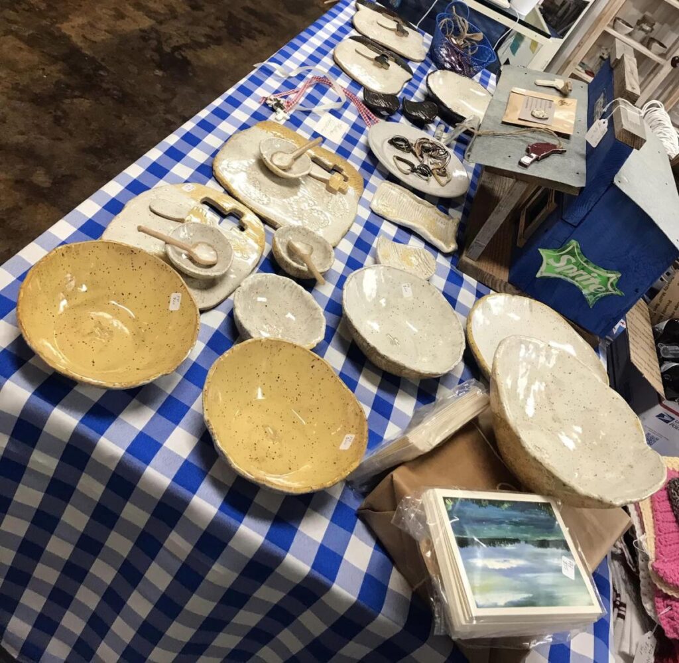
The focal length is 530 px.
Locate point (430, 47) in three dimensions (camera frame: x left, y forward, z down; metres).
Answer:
(-0.39, 2.26, -1.22)

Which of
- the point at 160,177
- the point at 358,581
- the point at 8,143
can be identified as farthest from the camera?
the point at 8,143

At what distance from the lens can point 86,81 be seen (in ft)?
8.30

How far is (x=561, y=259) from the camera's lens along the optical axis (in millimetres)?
1314

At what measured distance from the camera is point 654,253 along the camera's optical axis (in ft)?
3.88

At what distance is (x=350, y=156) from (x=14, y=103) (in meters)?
1.64

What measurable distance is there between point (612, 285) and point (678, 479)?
0.48 meters

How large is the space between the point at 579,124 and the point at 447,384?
804mm

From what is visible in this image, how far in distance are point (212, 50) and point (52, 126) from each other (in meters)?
1.27

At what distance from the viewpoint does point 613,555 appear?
1.17 meters

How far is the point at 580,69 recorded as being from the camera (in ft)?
12.4

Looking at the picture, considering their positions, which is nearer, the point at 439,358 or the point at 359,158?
the point at 439,358

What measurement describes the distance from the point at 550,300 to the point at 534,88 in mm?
624

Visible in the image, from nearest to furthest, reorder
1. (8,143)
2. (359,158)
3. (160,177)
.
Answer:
(160,177) → (359,158) → (8,143)

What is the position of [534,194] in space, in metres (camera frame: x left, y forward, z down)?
(-0.56, 1.51, -0.39)

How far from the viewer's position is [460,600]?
2.15ft

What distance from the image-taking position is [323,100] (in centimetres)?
167

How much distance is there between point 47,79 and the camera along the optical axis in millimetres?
2416

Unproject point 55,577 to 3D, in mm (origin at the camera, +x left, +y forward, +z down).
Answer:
(514, 952, 444)

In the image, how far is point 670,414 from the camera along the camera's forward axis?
1593 millimetres

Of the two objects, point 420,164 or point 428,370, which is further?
point 420,164

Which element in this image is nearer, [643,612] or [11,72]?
[643,612]

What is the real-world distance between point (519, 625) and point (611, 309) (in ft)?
2.90
